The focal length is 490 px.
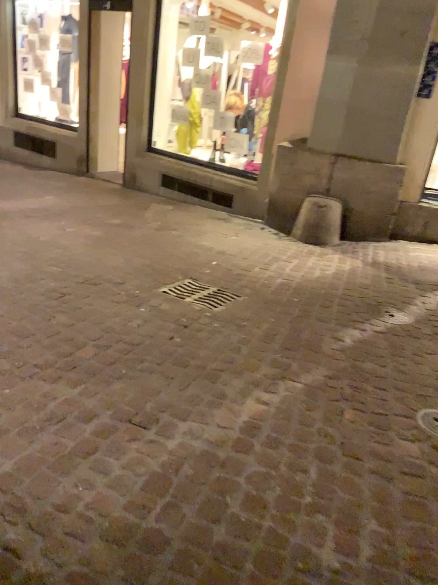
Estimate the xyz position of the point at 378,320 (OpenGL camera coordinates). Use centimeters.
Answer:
(103, -22, -311)

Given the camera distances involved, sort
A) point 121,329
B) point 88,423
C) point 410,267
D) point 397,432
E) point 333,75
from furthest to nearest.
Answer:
1. point 333,75
2. point 410,267
3. point 121,329
4. point 397,432
5. point 88,423

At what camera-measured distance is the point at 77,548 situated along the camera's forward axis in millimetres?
1380

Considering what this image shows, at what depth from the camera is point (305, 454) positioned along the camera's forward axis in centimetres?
186

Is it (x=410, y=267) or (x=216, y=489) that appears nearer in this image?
(x=216, y=489)

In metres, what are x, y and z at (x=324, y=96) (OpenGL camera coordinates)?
(1.00, 1.79, -4.59)

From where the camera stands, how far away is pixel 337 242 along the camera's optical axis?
4574mm

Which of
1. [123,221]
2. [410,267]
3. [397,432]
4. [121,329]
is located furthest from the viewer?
[123,221]

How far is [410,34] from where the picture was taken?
4074 millimetres

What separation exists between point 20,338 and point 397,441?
1.86 metres

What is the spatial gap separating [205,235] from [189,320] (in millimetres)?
1875

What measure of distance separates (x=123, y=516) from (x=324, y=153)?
3.92m

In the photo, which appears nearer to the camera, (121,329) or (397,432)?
(397,432)

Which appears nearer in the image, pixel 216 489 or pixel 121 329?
pixel 216 489

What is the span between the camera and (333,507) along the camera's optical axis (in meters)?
1.63

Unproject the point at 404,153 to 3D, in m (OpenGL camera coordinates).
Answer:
(1.71, 1.22, -4.48)

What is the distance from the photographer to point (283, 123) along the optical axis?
4.94 meters

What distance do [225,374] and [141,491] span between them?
841mm

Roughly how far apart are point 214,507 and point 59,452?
0.60 m

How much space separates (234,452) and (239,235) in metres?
3.10

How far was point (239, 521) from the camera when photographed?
1.53 metres

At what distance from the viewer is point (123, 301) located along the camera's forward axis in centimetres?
305

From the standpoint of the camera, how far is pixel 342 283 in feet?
12.0
